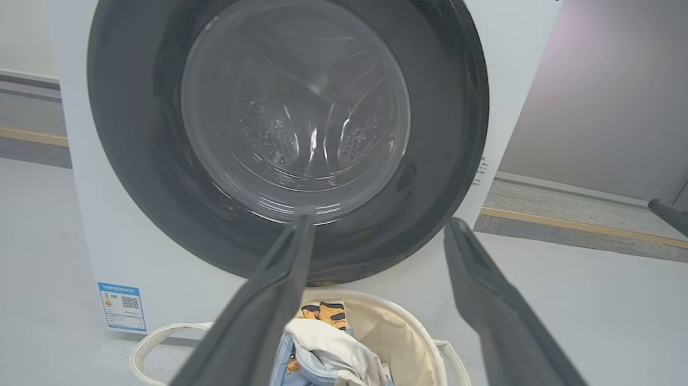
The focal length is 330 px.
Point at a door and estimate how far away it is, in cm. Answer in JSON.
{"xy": [128, 125], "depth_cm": 39.7}
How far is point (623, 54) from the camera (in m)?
1.295
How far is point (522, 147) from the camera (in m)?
1.464
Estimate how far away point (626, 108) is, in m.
1.394
